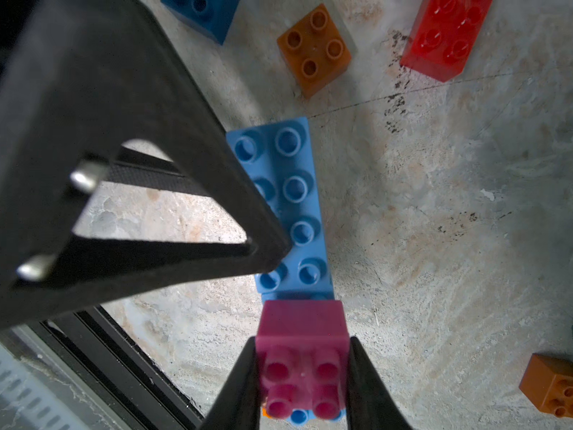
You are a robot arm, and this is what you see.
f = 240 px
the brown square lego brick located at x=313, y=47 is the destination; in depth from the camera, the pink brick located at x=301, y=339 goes farther
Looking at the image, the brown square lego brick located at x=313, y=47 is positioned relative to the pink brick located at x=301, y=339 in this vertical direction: up.
